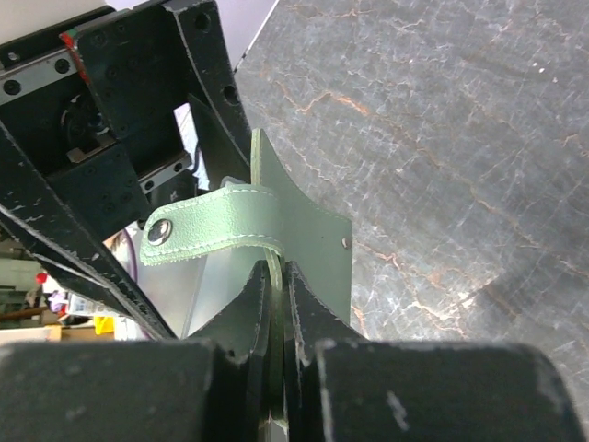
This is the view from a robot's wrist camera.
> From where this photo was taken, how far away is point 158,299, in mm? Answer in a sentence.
The camera is separated from point 158,299 by 752 millimetres.
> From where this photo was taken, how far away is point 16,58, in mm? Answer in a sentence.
The camera is separated from point 16,58 by 145 millimetres.
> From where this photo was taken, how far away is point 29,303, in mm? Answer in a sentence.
The camera is separated from point 29,303 by 4682 millimetres.
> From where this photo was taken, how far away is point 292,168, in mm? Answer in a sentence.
The camera is separated from point 292,168 by 503 millimetres.
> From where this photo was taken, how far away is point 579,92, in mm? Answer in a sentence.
The camera is separated from point 579,92 by 272 millimetres.
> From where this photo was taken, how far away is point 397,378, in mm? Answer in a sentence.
The camera is separated from point 397,378 by 32 millimetres.
